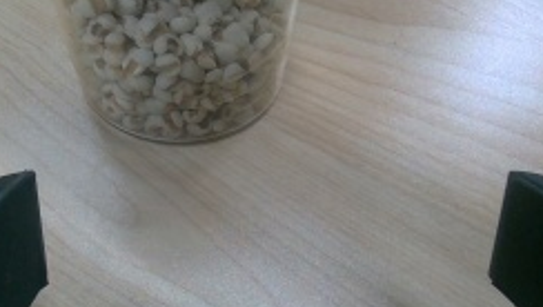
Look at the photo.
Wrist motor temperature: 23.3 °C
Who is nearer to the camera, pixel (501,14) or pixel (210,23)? pixel (210,23)
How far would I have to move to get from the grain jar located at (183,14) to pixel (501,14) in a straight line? 6.2 in
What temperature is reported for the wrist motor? 23.3 °C
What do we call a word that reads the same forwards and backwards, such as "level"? A word that reads the same in both directions is called a palindrome.
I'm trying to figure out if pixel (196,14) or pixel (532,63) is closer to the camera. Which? pixel (196,14)
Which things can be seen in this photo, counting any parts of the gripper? A clear jar of pale grains and two dark gripper fingers
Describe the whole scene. A clear container filled with pale, off-white grains stands on a light wood-grain surface, with its top cut off by the upper edge of the photo. Two dark gripper fingers show at the left and right edges. The space between them is empty, and light reflects off the surface on the right.
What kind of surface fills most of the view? A light wood-grain surface
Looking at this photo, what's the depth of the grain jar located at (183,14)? 4.8 in
